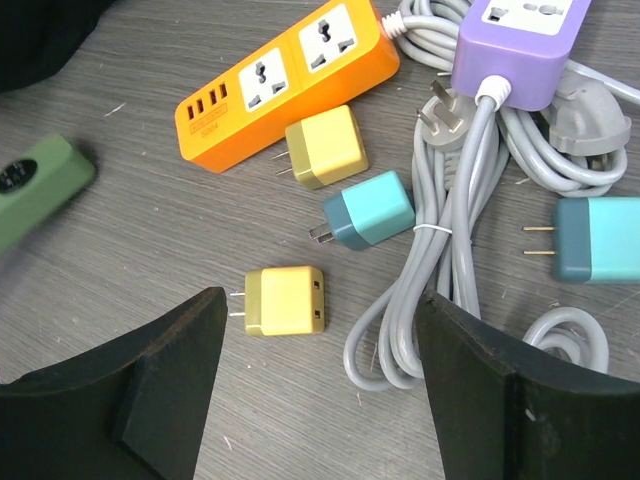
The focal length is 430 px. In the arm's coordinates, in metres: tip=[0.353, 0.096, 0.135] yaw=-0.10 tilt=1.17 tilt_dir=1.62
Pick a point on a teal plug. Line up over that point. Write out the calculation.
Teal plug: at (368, 212)
Going straight down, the gripper lands at: (377, 321)
Gap right in the image ≈ 0.000 m
Gap up in the image ≈ 0.056 m
Image right, in the arm's axes = (cos(yaw), sin(yaw)) = (cos(-0.10), sin(-0.10)) = (0.995, -0.100)
Image up, in the arm's axes = (-sin(yaw), cos(yaw)) = (0.100, 0.995)
Move = gap right · image right + gap up · image up = 0.000 · (0.995, -0.100) + 0.056 · (0.100, 0.995) = (0.006, 0.056) m
Goal = tip + move = (0.353, 0.096) + (0.006, 0.056) = (0.359, 0.152) m
Distance to move = √(0.006² + 0.056²) = 0.056 m
Already lined up (within 0.02 m)? 0.056 ≥ 0.02, so no
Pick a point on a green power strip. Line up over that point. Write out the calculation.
Green power strip: at (36, 184)
Going straight down, the gripper lands at: (377, 321)
Gap right in the image ≈ -0.266 m
Gap up in the image ≈ 0.113 m
Image right, in the arm's axes = (cos(yaw), sin(yaw)) = (cos(-0.10), sin(-0.10)) = (0.995, -0.100)
Image up, in the arm's axes = (-sin(yaw), cos(yaw)) = (0.100, 0.995)
Move = gap right · image right + gap up · image up = -0.266 · (0.995, -0.100) + 0.113 · (0.100, 0.995) = (-0.253, 0.139) m
Goal = tip + move = (0.353, 0.096) + (-0.253, 0.139) = (0.100, 0.235) m
Distance to move = √((-0.253)² + 0.139²) = 0.289 m
Already lined up (within 0.02 m)? 0.289 ≥ 0.02, so no
